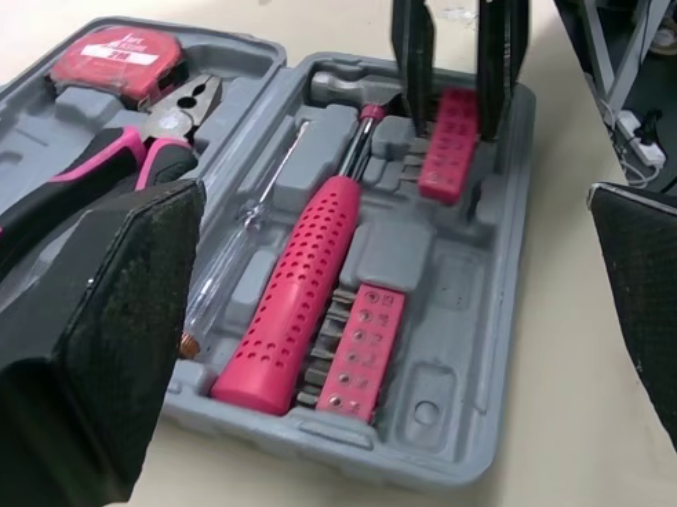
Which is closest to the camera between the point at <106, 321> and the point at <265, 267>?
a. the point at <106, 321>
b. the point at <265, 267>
a
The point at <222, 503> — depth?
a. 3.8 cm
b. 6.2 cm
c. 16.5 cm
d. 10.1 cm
c
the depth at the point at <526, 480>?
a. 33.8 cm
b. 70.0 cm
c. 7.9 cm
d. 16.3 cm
d
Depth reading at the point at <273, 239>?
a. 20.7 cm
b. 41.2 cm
a
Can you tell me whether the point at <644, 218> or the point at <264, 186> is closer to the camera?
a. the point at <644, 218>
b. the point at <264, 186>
a
